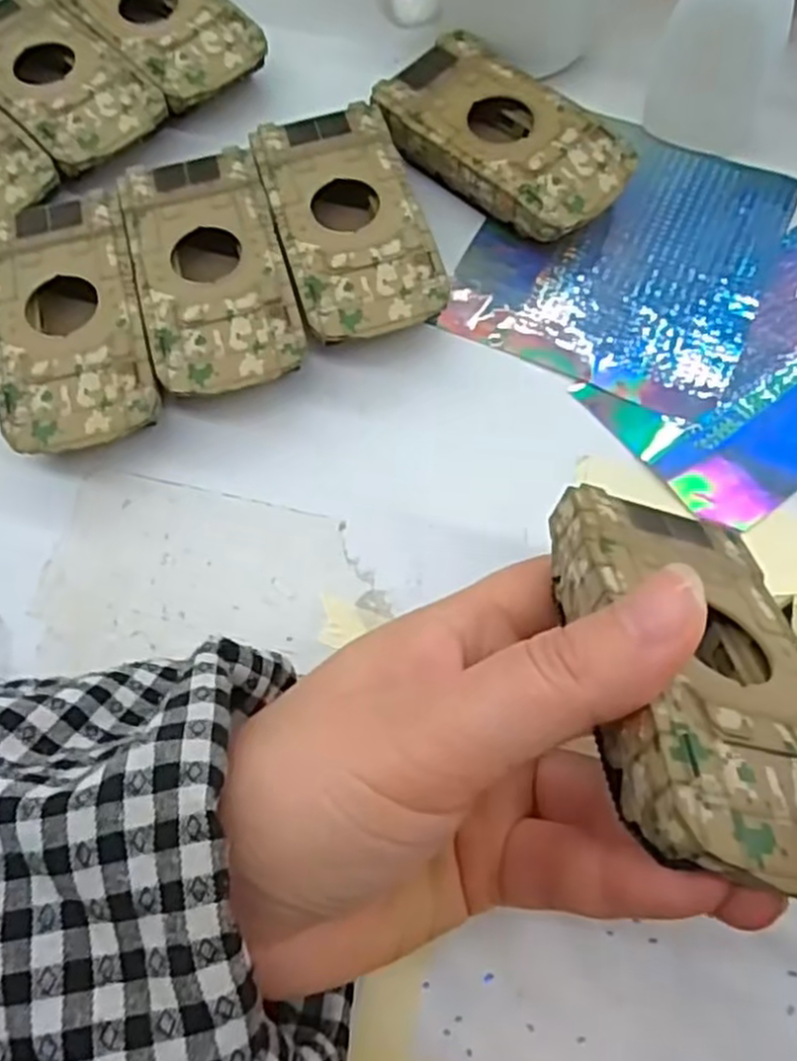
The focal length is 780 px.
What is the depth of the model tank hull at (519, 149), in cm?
30.0
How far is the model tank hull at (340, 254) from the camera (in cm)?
28.5
